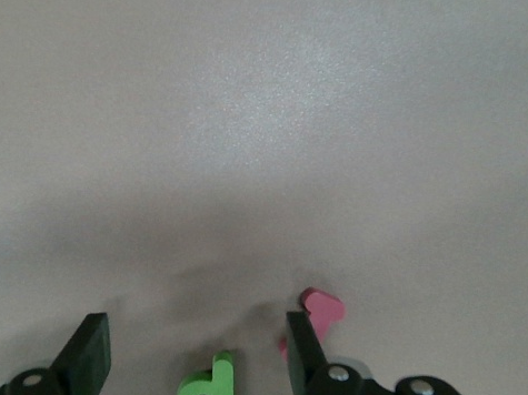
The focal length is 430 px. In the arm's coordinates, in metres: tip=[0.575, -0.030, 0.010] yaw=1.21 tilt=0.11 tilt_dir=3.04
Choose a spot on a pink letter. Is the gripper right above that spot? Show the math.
Pink letter: at (322, 310)
Spot straight below the gripper: (200, 314)
Gap right in the image ≈ 0.050 m
Gap up in the image ≈ 0.004 m
Image right, in the arm's axes = (cos(yaw), sin(yaw)) = (cos(1.21), sin(1.21)) = (0.353, 0.936)
Image up, in the arm's axes = (-sin(yaw), cos(yaw)) = (-0.936, 0.353)
Move = gap right × image right + gap up × image up = 0.050 × (0.353, 0.936) + 0.004 × (-0.936, 0.353) = (0.014, 0.048) m
Goal = tip + move = (0.575, -0.030) + (0.014, 0.048) = (0.589, 0.018) m
Distance to move = √(0.014² + 0.048²) = 0.050 m
Lined up (within 0.02 m)? 0.050 ≥ 0.02, so no
